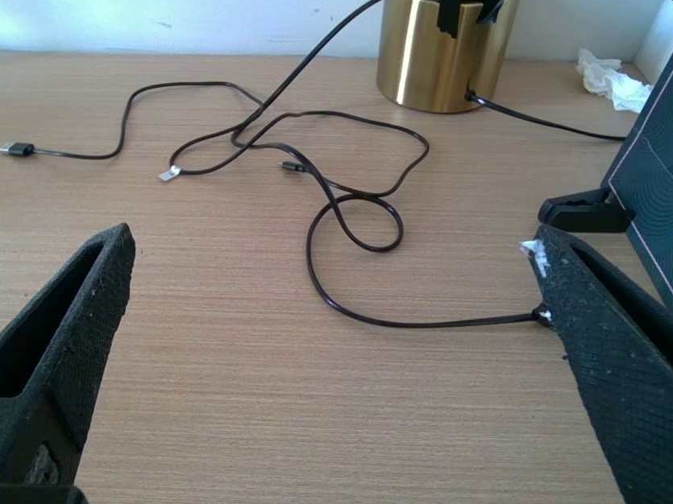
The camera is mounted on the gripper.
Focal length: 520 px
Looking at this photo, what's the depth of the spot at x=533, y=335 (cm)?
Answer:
34.9
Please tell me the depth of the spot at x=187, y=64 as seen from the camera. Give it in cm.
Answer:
56.9
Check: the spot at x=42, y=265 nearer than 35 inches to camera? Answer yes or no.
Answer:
yes
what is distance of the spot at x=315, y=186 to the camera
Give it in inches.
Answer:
17.2
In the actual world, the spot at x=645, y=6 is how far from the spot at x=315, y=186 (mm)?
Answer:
417
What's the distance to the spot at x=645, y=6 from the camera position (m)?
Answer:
0.573
